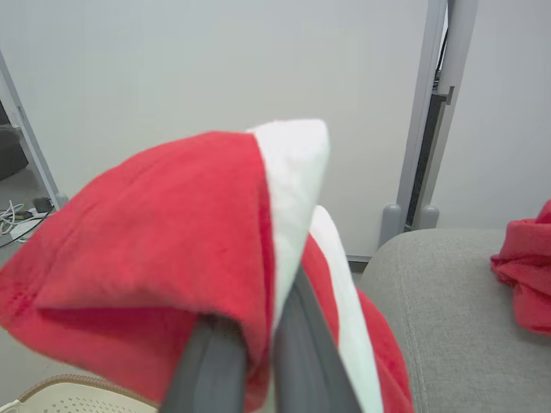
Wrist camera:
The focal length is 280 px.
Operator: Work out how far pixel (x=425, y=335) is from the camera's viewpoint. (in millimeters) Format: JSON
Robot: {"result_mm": 274}
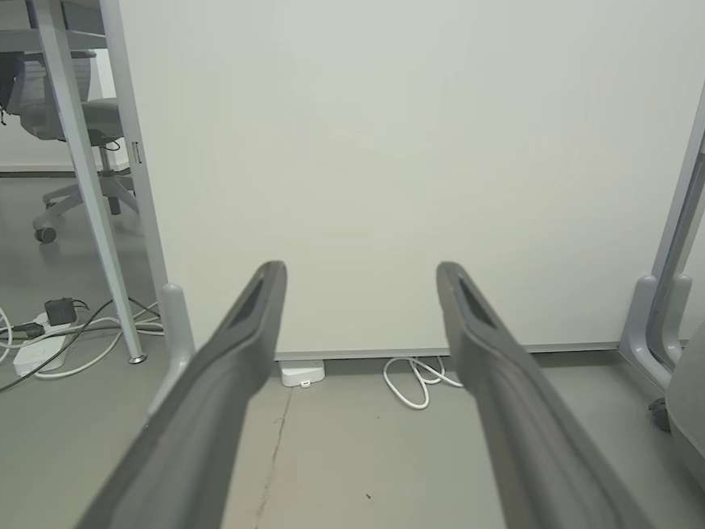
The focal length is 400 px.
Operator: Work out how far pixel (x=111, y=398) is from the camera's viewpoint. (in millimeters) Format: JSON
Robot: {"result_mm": 864}
